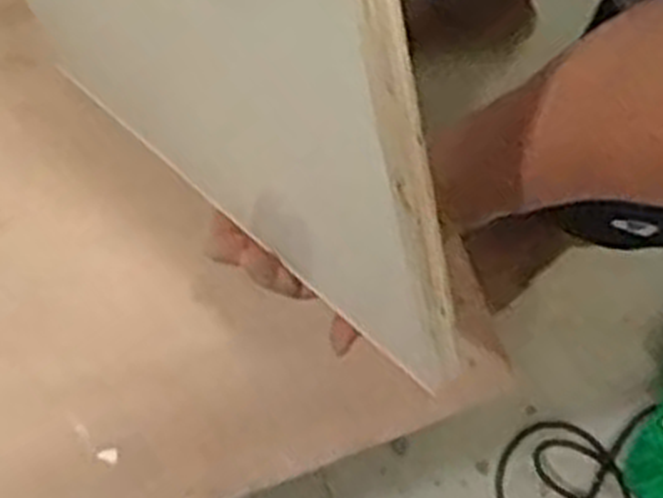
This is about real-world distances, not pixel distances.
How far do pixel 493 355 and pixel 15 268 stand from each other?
0.33 metres

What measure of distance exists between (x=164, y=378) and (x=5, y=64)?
0.849 feet

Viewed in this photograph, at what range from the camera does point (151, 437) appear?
2.302 ft

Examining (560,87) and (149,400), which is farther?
(149,400)

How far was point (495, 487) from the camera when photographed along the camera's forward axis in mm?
1222

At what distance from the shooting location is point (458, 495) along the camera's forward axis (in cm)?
122.2

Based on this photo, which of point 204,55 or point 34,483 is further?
point 204,55

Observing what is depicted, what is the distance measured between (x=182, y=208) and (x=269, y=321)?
0.358ft

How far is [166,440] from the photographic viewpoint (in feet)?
2.30

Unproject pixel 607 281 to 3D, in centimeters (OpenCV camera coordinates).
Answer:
(30.8, 3.6, 123.0)

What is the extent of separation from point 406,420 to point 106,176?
27.0 cm

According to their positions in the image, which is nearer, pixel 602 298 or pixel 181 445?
pixel 181 445

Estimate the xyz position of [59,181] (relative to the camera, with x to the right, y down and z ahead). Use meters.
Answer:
(-0.193, -0.048, 0.760)

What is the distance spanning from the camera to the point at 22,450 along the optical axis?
0.70 m

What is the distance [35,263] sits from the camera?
0.74 m

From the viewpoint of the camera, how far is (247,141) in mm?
781

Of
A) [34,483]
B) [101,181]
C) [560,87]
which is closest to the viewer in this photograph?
[560,87]

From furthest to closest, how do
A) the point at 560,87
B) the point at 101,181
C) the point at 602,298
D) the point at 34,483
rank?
the point at 602,298, the point at 101,181, the point at 34,483, the point at 560,87

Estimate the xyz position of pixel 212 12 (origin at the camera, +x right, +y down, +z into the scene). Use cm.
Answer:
(-8.7, -17.3, 77.9)

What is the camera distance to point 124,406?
27.82 inches

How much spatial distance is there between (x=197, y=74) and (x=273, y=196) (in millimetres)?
106

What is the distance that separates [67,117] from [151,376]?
20.1 centimetres

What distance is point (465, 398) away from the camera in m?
0.70
